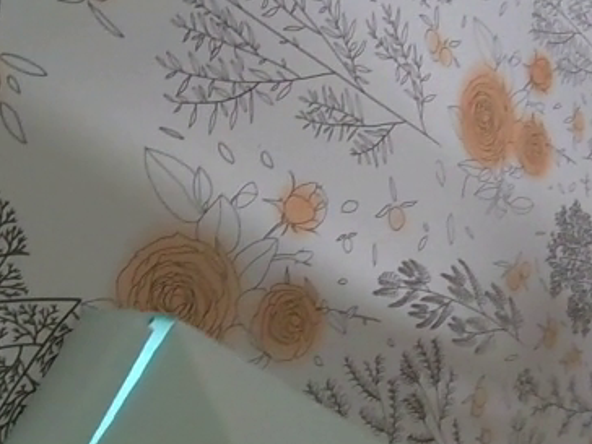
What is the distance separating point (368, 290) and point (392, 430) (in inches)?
2.28

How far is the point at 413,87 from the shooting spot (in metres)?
0.257

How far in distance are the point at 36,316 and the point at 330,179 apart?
0.355 ft

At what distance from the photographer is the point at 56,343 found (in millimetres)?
166

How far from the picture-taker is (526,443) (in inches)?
12.10

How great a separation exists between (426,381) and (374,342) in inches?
1.45

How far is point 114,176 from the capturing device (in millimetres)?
177

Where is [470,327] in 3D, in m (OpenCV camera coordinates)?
(0.079, 0.048, 0.279)

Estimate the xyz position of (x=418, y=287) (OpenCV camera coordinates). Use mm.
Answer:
(51, 27, 257)

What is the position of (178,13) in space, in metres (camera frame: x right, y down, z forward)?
(-0.034, -0.060, 0.191)

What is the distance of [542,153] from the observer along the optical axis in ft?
1.051

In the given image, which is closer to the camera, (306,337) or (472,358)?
(306,337)

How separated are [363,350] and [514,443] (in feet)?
0.398

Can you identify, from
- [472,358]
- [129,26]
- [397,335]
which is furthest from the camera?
[472,358]

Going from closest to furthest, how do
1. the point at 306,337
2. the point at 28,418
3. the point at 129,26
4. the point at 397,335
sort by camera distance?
1. the point at 28,418
2. the point at 129,26
3. the point at 306,337
4. the point at 397,335

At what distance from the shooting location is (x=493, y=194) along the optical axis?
0.957 feet

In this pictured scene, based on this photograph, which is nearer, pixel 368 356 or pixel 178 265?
pixel 178 265

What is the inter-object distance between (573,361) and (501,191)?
116mm

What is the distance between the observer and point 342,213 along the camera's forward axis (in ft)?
0.756

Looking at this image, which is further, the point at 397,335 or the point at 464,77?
the point at 464,77

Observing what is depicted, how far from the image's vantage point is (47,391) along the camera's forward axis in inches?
6.28

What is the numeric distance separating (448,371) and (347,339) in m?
0.064

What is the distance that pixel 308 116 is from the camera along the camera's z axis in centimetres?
22.1
